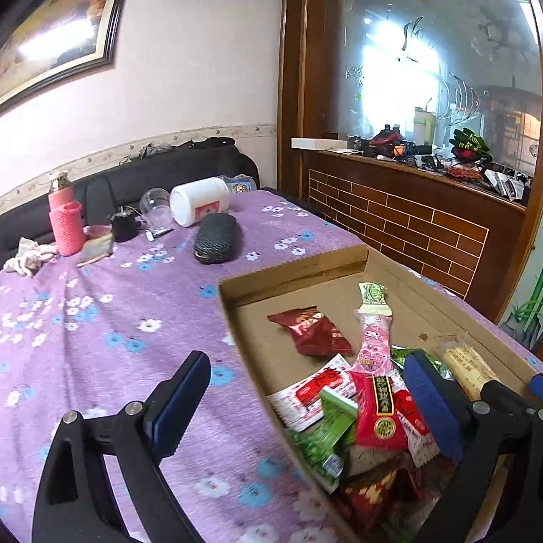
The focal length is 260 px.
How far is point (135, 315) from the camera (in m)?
0.257
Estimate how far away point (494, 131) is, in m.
0.602
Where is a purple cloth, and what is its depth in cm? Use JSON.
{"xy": [100, 317], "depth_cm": 24.1}
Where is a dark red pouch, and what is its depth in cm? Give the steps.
Pixel: (309, 330)
Edges: (295, 348), (328, 318)
Size in pixels = √((328 − 295)² + (348 − 318)²) = 45 px
True size ≈ 3.8 cm
Distance = focal length × true size ÷ size in pixels = 260 × 3.8 ÷ 45 = 22.0 cm
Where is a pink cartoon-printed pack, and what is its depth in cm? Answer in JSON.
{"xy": [374, 338], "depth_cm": 21.8}
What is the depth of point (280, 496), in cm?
12.3
